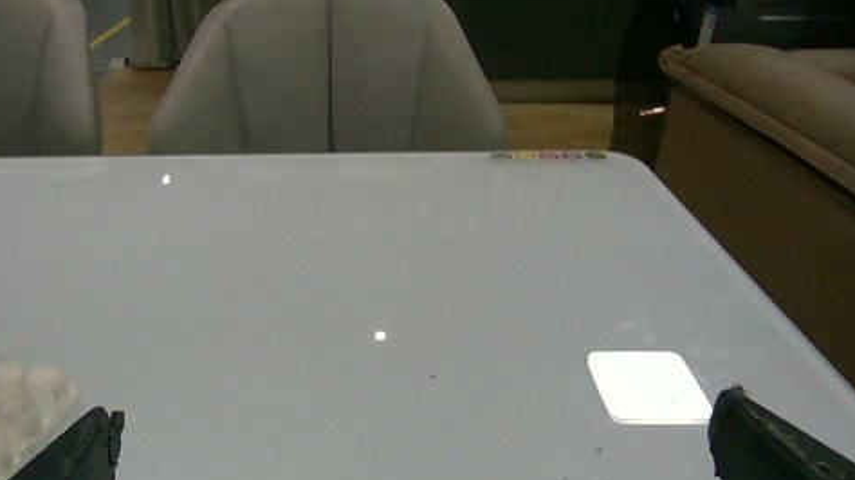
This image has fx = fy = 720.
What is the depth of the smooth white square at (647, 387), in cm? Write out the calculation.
Actual span ≈ 7.2 cm
Edge pixels: (597, 387), (698, 387)
Span in pixels = 698 - 597 = 101 px
Distance = focal length · actual span / span in pixels = 720 · 7.2 / 101 = 51.3 cm
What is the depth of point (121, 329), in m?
0.580
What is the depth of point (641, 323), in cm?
57.4
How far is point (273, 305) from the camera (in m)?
0.608
